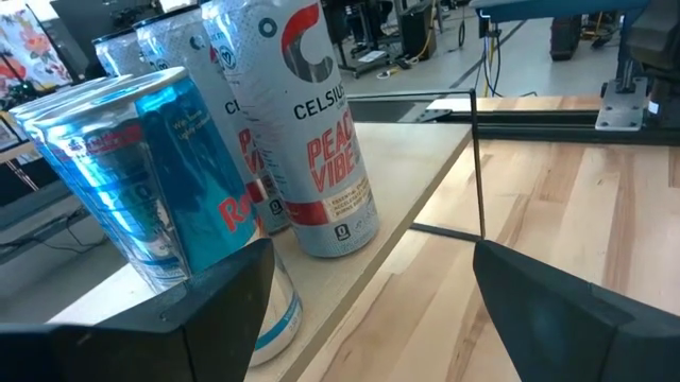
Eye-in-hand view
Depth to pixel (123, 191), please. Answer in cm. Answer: The camera is 11.4 centimeters from pixel (123, 191).
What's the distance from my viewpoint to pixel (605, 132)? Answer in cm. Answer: I'd estimate 47.5 centimeters.
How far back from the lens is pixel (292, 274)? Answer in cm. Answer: Roughly 22.2 centimeters from the viewpoint.
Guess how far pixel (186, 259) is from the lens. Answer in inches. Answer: Approximately 5.1 inches.
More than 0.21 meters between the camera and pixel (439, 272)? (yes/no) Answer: Yes
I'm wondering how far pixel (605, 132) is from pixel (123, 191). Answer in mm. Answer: Close to 575 millimeters.
